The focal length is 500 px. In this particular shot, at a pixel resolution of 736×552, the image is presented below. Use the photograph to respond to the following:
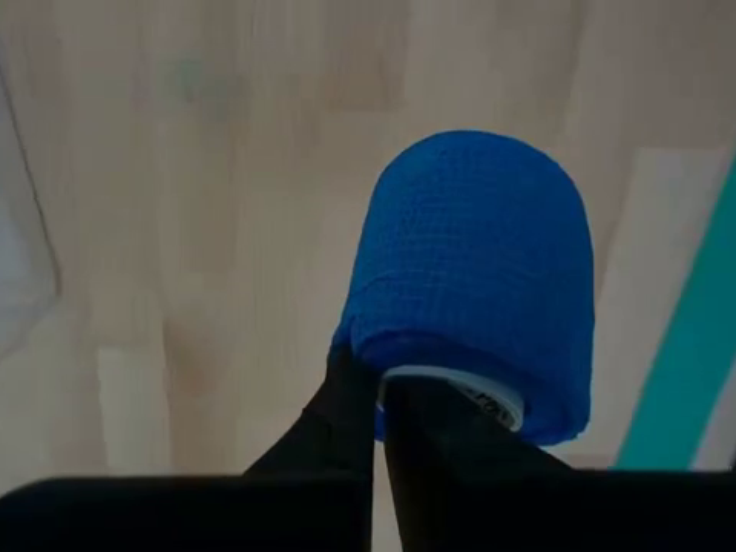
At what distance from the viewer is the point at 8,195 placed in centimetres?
26.1

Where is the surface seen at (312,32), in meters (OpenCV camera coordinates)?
(-0.028, -0.122, 0.247)

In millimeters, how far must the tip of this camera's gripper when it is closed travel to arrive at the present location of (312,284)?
187

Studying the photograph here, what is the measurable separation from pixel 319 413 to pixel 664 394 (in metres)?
0.34

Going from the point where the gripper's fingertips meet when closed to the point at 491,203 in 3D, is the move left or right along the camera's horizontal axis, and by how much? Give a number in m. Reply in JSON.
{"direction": "right", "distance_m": 0.023}

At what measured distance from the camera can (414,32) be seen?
9.90 inches

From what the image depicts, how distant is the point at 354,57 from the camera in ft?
0.83

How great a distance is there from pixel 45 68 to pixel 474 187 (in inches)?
9.84

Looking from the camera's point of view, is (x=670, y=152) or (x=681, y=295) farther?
(x=681, y=295)

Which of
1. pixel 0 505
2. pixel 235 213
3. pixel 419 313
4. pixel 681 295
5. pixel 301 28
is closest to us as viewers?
pixel 0 505

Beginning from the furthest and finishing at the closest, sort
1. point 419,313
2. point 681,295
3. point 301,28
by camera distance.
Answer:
point 681,295 → point 301,28 → point 419,313

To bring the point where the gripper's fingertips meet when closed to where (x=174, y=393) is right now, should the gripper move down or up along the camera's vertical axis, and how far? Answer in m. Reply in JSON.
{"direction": "down", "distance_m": 0.056}

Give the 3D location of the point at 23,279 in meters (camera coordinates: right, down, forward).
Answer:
(-0.205, 0.002, 0.278)

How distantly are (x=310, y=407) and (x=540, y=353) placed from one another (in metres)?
0.04

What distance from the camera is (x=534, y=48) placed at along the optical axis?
0.26 metres

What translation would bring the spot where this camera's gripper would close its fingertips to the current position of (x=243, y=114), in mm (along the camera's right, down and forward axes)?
(-67, -106, 148)

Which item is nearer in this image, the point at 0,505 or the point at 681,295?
the point at 0,505

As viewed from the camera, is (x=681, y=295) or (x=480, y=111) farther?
(x=681, y=295)

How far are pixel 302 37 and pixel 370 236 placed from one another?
0.18 m

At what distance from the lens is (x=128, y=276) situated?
0.28 meters

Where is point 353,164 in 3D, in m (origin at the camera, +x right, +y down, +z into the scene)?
(-0.008, -0.061, 0.272)

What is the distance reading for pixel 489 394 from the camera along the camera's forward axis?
9.2 centimetres

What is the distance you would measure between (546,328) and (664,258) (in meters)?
0.25

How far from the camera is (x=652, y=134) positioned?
10.95 inches

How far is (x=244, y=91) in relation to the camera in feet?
0.83

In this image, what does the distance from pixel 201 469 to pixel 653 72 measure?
0.36 m

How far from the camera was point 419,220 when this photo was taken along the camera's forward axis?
0.10 metres
